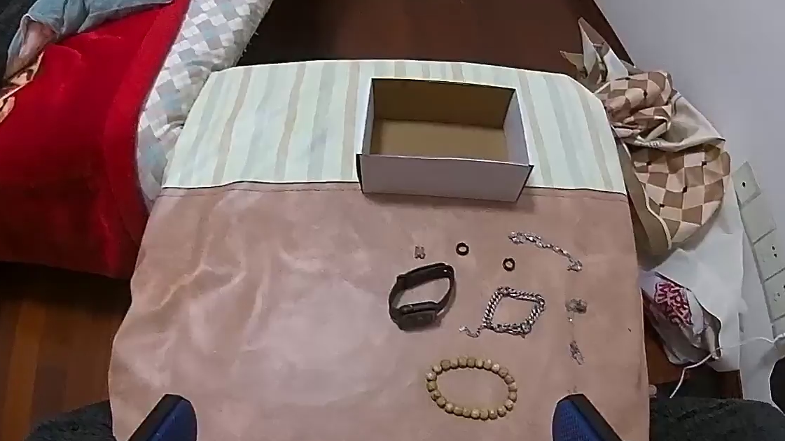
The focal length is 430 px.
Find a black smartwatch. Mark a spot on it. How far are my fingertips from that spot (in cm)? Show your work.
Where the fingertips would meet: at (373, 383), depth ≈ 13.1 cm
Black smartwatch: at (411, 316), depth ≈ 40.9 cm
Forward = object depth − fingertip depth = 40.9 − 13.1 = 27.8 cm
Right of the fingertips ≈ 3.6 cm
Down from the fingertips ≈ 0.8 cm
Straight-line distance = √(forward² + right² + down²) = √(27.8² + 3.6² + 0.8²) = 28.0 cm
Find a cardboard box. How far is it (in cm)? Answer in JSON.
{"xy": [438, 138], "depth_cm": 51.1}
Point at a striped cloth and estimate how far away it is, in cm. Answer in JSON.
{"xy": [259, 123], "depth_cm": 53.2}
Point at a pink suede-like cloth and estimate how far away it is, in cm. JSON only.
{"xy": [255, 316], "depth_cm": 42.7}
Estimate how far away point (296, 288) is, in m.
0.438
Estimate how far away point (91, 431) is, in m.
0.350
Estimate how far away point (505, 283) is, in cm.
43.5
